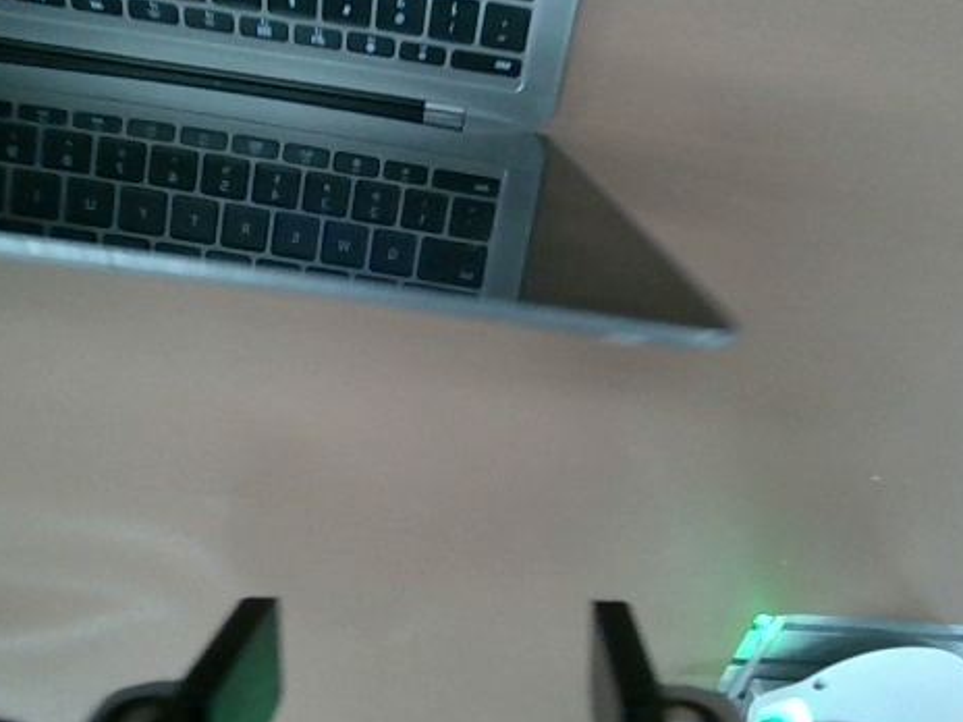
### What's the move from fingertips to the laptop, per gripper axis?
0.079 m left, 0.147 m up and 0.145 m forward to reach the laptop.

